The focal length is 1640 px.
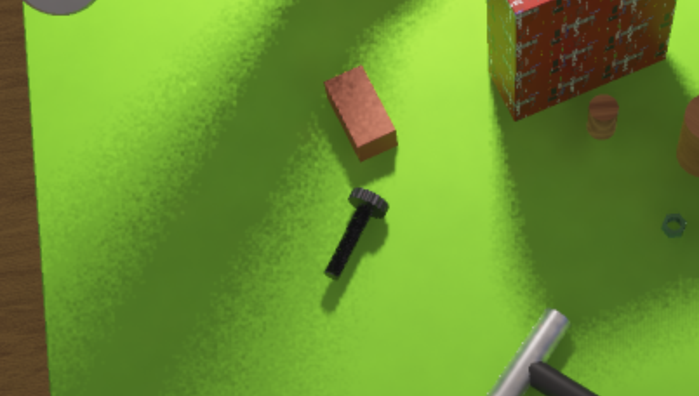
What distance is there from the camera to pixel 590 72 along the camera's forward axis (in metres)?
1.533

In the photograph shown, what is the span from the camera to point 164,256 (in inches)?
60.63

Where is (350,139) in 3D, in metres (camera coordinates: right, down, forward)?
(0.001, -0.055, 1.557)

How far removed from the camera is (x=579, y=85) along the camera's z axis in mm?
1550

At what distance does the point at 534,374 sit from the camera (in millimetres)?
1437

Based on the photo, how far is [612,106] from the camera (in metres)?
1.515

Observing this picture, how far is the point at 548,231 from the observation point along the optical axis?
4.973 feet

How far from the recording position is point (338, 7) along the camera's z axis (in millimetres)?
1630

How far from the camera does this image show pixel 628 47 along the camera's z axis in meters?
1.520

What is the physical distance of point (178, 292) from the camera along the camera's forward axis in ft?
5.000
